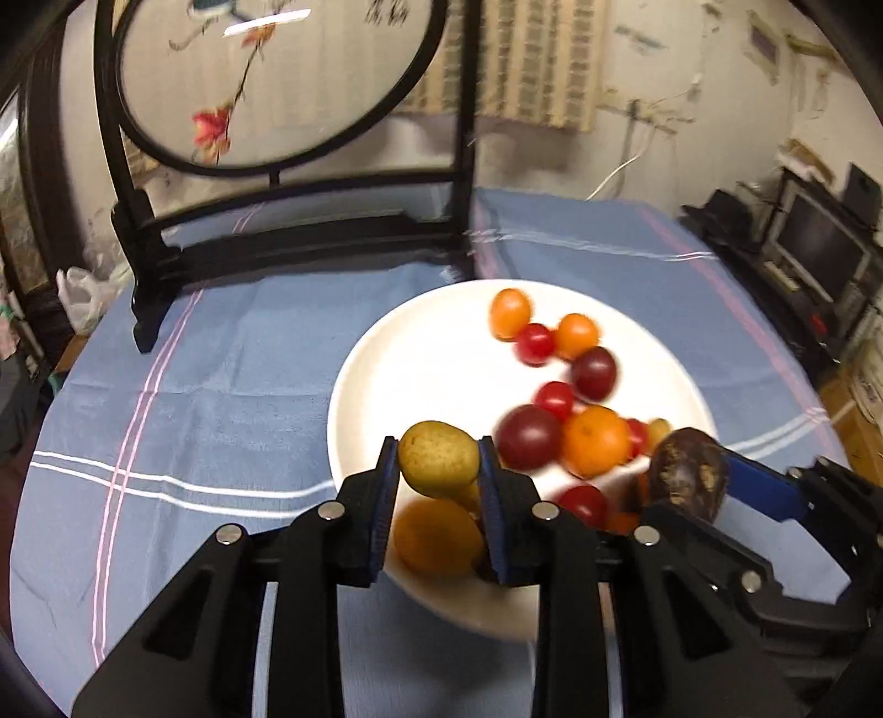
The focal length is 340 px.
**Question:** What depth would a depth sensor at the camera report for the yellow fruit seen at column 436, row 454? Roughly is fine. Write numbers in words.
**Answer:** eleven centimetres

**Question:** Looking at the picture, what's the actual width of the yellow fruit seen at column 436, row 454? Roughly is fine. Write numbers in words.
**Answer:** three centimetres

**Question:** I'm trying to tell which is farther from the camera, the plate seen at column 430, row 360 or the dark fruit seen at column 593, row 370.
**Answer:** the plate

